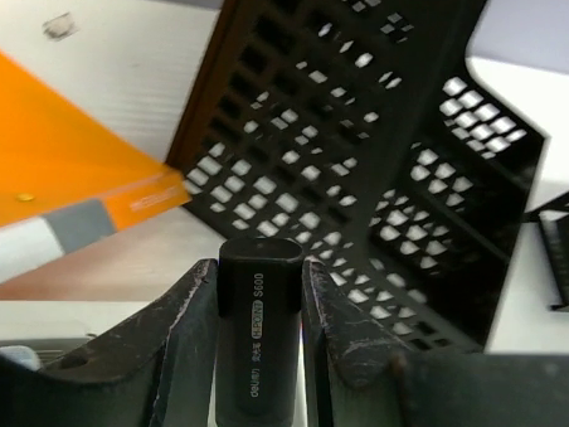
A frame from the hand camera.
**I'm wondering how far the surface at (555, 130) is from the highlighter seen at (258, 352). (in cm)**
Around 64.6 cm

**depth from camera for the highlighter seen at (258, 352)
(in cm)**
Around 13.2 cm

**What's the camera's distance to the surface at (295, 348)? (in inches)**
Around 3.3 in

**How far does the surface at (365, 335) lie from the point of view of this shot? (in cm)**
Around 8.4 cm

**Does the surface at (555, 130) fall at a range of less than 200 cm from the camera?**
Yep

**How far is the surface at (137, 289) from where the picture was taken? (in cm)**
Around 35.1 cm

